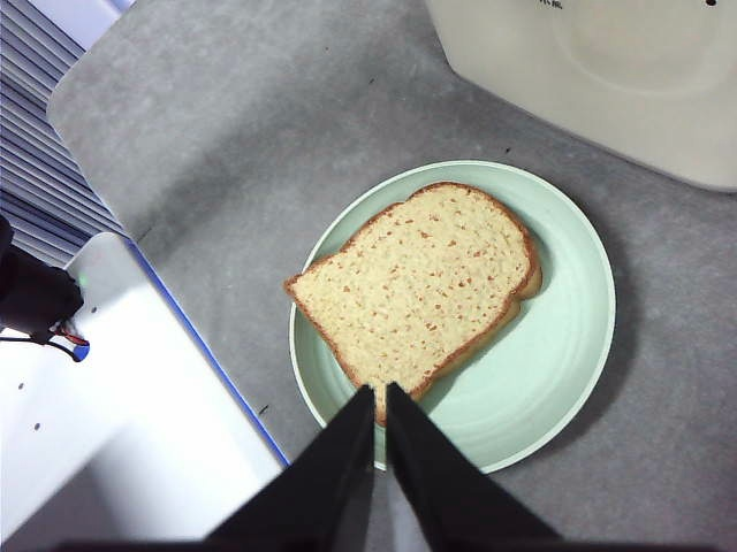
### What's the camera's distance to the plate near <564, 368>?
About 29.2 cm.

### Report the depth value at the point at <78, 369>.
About 44.7 cm.

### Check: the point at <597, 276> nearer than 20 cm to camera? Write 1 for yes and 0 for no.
0

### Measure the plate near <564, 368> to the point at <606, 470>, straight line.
About 5.5 cm.

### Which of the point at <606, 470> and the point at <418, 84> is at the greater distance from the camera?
The point at <418, 84>.

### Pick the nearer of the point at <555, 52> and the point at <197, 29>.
The point at <555, 52>.

